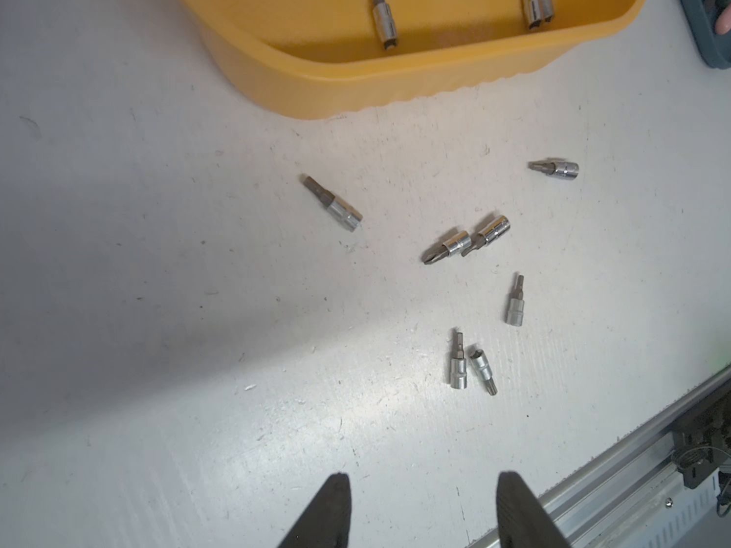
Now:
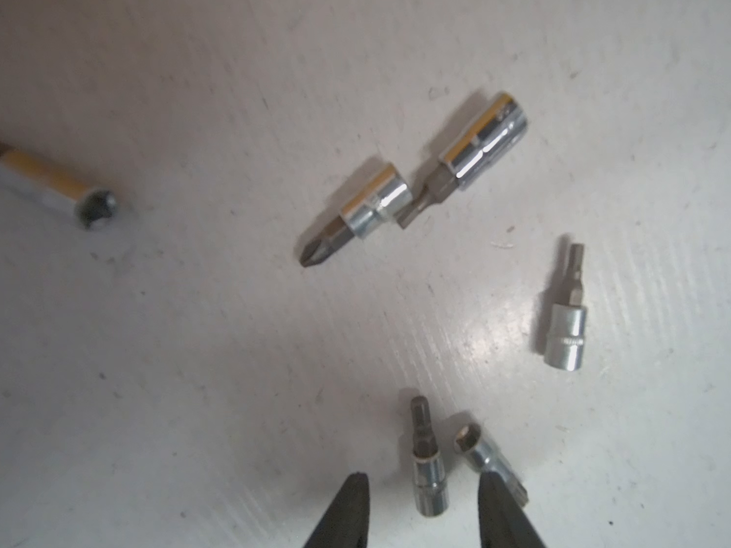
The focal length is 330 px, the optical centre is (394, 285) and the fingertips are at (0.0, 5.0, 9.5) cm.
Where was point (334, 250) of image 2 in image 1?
[439, 259]
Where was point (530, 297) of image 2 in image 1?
[502, 295]
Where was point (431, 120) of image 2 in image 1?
[475, 218]
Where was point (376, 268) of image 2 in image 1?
[448, 271]
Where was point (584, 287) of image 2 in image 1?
[523, 293]
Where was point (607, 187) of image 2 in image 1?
[530, 256]
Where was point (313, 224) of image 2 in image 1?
[429, 248]
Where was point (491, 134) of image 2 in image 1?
[498, 228]
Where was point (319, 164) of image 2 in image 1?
[435, 225]
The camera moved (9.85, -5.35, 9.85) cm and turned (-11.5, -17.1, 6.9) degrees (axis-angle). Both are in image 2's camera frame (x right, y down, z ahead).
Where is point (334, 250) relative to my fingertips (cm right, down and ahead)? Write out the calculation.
Same point in image 1: (439, 259)
Lens distortion: small
With the camera's turn undone = (439, 259) rotated by (11.5, 17.1, -6.9) degrees = (543, 172)
Shift in x = 543 - 334 = 209 px
Pixels from centre = 543 - 394 = 149 px
Depth = (focal length * move right - pixels from centre * move ahead) / shift = (330 * 9.85 - 149 * 9.85) / 209 = (3250.5 - 1467.65) / 209 = 1782.85 / 209 = 8.5 cm
Right of the camera = (x - centre x) * depth / focal length = (334 - 394) * 8.5 / 330 = -1.5 cm
Down from the camera = (y - centre y) * depth / focal length = (250 - 285) * 8.5 / 330 = -0.9 cm
From the fingertips = (right, down, depth) - fingertips = (-1.5, -0.9, 8.5) - (0.0, 5.0, 9.5) = (-1.5, -5.9, -1.0) cm
Between the fingers? no
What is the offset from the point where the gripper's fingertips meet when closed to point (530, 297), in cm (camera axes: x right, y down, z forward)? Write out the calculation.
Same point in image 1: (502, 295)
Lens distortion: small
With the camera's turn undone = (502, 295) rotated by (11.5, 17.1, -6.9) degrees = (627, 202)
Shift in x = 627 - 530 = 97 px
Pixels from centre = 627 - 394 = 233 px
Depth = (focal length * move right - pixels from centre * move ahead) / shift = (330 * 9.85 - 233 * 9.85) / 97 = (3250.5 - 2295.05) / 97 = 955.45 / 97 = 9.8 cm
Right of the camera = (x - centre x) * depth / focal length = (530 - 394) * 9.8 / 330 = 4.0 cm
Down from the camera = (y - centre y) * depth / focal length = (297 - 285) * 9.8 / 330 = 0.4 cm
From the fingertips = (right, down, depth) - fingertips = (4.0, 0.4, 9.8) - (0.0, 5.0, 9.5) = (4.0, -4.6, 0.3) cm
Between the fingers? no
